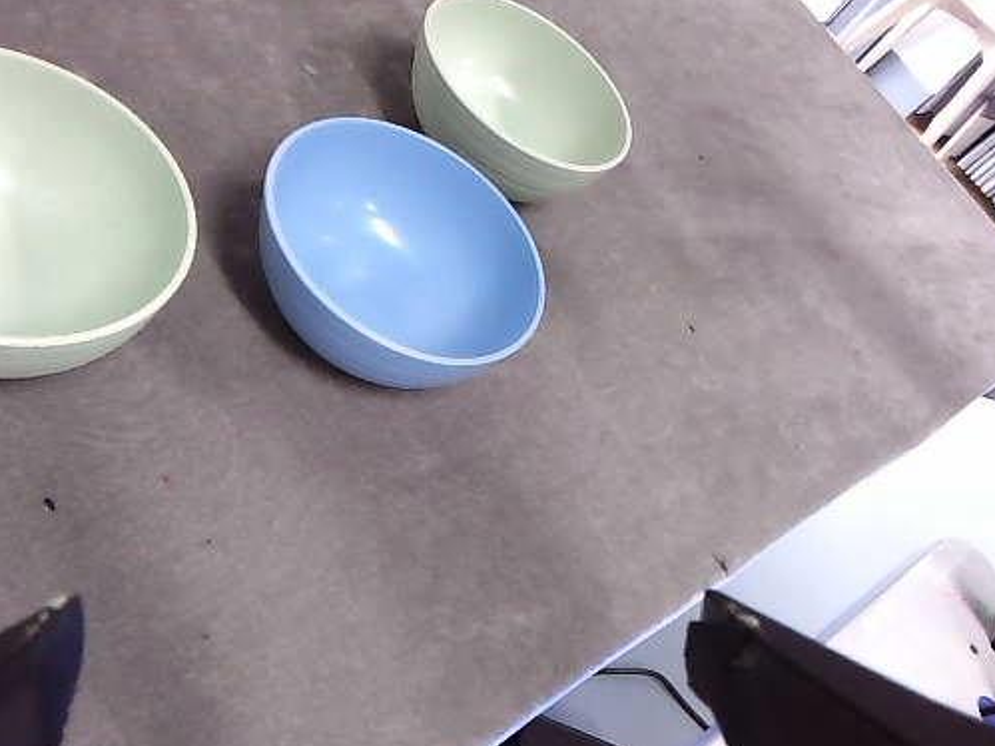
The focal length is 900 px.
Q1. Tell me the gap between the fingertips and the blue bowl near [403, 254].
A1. Approx. 35.4 centimetres

